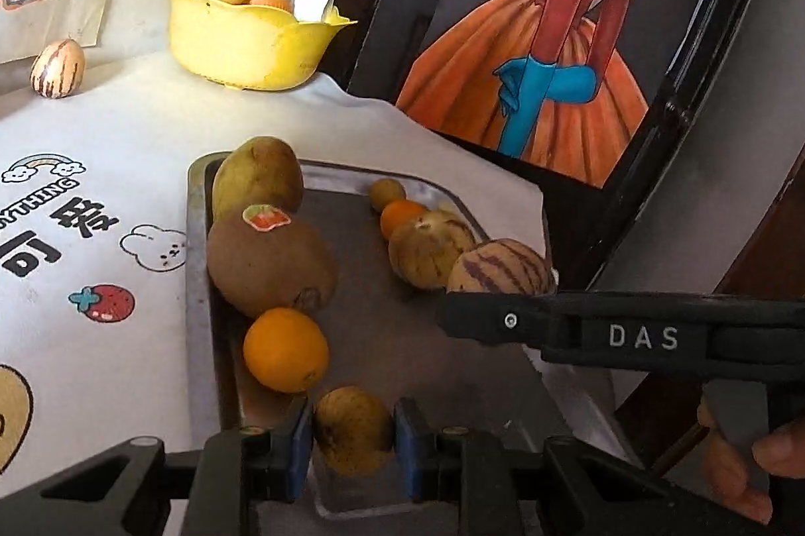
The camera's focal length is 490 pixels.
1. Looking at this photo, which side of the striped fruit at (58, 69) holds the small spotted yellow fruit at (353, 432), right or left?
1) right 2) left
1
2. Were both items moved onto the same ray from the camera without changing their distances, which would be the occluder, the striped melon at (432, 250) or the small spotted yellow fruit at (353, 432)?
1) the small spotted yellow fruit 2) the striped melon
1
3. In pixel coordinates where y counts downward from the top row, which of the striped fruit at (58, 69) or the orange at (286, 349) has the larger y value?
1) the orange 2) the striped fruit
1
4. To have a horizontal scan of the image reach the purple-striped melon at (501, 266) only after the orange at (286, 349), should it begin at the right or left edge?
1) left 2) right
1
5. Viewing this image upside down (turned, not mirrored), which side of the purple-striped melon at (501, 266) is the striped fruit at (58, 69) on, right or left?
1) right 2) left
1
